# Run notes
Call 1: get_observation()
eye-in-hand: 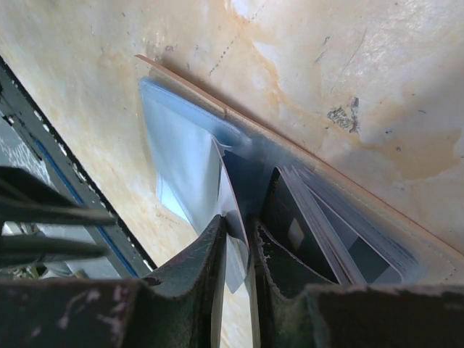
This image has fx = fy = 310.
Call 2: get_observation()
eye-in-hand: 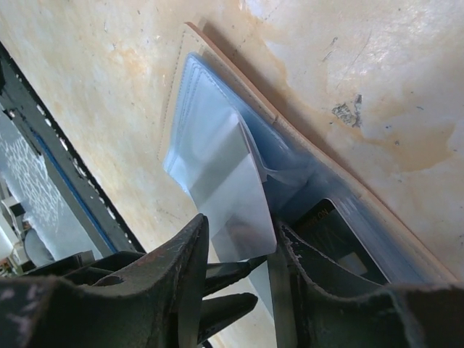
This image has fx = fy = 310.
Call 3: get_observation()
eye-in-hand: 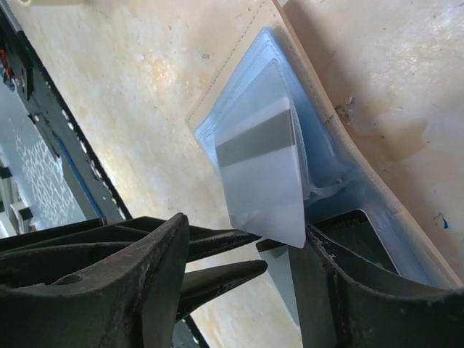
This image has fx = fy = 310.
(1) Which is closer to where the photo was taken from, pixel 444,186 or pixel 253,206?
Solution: pixel 444,186
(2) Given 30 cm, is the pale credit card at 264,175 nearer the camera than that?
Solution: Yep
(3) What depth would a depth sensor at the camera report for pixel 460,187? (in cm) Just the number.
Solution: 10.7
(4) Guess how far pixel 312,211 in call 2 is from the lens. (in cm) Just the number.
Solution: 13.0
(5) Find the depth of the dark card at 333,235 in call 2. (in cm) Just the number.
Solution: 12.5
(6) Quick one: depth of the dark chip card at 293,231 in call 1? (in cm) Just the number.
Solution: 11.4
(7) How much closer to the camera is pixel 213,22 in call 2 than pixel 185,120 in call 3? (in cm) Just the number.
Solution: 8.1
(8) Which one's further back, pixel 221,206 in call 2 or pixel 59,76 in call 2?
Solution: pixel 59,76 in call 2
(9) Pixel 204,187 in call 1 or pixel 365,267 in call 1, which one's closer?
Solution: pixel 365,267 in call 1
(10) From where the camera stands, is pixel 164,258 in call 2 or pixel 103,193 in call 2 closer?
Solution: pixel 164,258 in call 2
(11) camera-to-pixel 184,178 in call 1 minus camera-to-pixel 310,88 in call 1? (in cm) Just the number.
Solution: 6.0
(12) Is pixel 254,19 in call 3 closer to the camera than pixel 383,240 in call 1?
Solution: Nope
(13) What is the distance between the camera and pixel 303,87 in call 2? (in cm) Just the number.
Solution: 11.5
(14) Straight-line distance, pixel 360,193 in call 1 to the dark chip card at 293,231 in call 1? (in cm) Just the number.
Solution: 2.7
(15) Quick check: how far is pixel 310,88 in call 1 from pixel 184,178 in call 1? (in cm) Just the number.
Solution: 8.4
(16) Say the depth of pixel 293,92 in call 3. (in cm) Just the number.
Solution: 12.2
